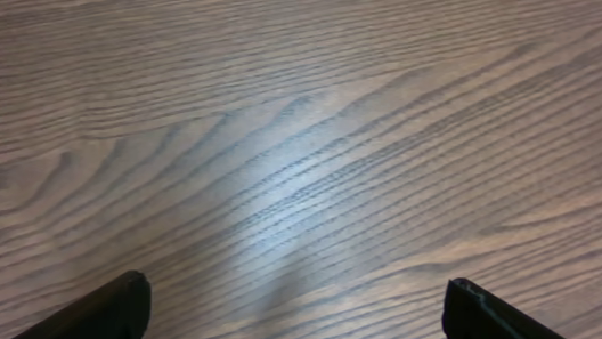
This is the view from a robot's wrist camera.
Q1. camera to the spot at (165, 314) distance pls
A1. Approx. 206 mm.

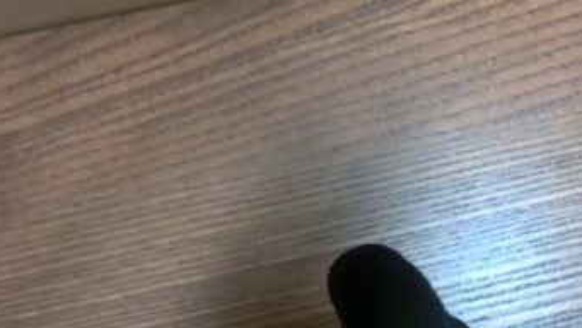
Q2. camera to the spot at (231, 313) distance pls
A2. Approx. 225 mm.

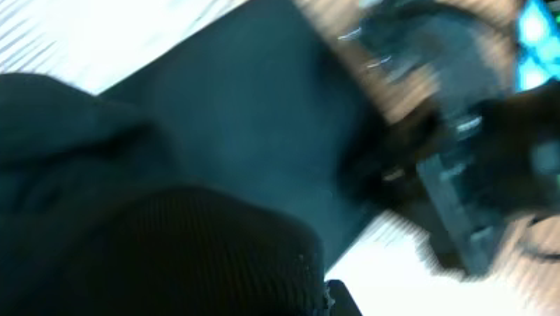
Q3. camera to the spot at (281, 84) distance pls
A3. Approx. 284 mm.

